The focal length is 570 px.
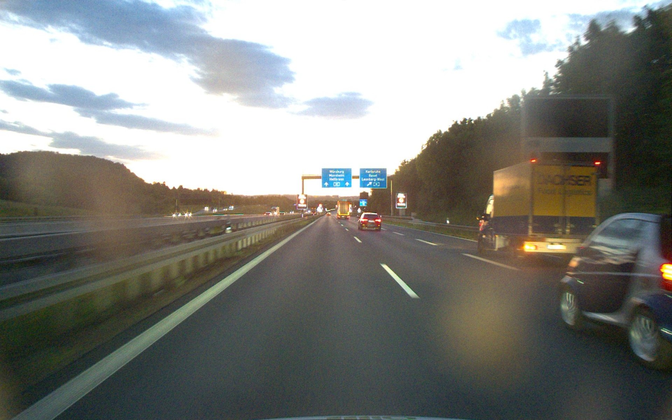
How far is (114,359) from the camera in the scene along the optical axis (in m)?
5.69

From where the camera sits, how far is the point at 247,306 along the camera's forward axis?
9091 millimetres

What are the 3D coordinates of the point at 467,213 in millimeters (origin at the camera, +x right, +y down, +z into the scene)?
(13666, 713, 61489)

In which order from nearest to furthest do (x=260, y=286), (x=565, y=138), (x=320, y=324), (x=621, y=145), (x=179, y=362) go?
(x=179, y=362)
(x=320, y=324)
(x=260, y=286)
(x=565, y=138)
(x=621, y=145)

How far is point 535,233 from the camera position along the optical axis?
628 inches

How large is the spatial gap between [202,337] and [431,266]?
1021 cm

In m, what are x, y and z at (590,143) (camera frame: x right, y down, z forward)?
(13.51, -3.26, 30.65)

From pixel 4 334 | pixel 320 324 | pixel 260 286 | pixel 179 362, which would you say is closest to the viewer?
pixel 179 362

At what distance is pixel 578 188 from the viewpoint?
15.6 metres

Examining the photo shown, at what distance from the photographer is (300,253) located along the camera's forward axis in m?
19.6

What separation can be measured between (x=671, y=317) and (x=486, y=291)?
548cm

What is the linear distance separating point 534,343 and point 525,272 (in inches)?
330

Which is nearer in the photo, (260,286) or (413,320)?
(413,320)

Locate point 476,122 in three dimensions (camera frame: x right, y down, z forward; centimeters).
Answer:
(1810, -1079, 7591)

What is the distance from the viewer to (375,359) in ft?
18.9

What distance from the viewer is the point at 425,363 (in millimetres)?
5670

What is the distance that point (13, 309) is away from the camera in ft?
17.7

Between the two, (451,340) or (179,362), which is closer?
(179,362)

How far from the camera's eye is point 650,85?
3206 cm

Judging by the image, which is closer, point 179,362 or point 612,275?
point 179,362

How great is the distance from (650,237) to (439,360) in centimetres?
255

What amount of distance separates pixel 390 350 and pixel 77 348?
3.42 meters

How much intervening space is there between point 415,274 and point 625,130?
2719 centimetres
